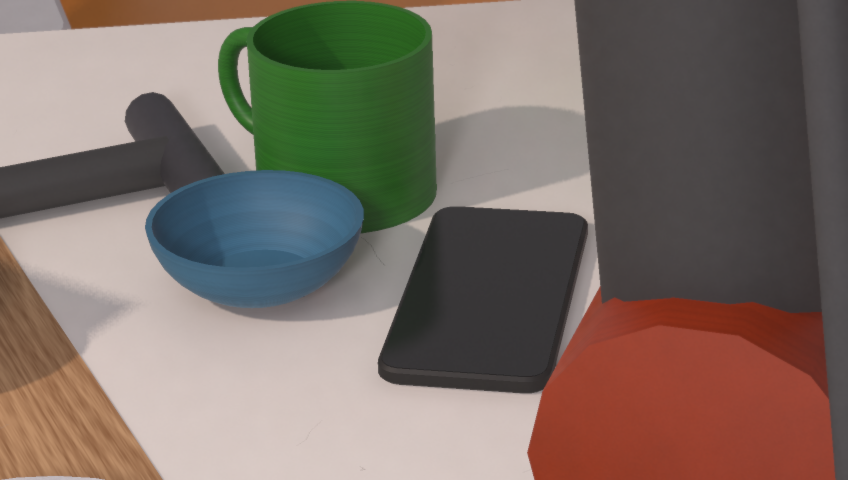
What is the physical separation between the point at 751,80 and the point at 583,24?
0.050m

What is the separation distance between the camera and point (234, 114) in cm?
111.4

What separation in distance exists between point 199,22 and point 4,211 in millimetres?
266

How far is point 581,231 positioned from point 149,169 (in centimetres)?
21.7

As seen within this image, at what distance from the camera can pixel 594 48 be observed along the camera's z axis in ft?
1.953

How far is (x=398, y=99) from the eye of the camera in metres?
1.030

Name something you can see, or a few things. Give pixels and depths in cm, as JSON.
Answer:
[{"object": "mug", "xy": [342, 109], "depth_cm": 102.1}, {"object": "bowl", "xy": [255, 235], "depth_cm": 103.6}]

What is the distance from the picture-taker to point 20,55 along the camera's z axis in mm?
1257

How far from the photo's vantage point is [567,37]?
4.124 feet

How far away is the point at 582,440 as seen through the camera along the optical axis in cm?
62.2

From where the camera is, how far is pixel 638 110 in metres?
0.590

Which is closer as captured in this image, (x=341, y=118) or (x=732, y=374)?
(x=732, y=374)

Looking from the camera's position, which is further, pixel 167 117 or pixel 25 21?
pixel 25 21

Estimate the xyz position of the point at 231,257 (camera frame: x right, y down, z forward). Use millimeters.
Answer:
(-90, 8, 1026)

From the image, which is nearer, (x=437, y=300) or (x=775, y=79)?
(x=775, y=79)

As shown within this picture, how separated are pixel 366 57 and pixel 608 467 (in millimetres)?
508

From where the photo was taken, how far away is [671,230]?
0.600m

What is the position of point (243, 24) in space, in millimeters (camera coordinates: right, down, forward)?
(-105, -126, 1289)
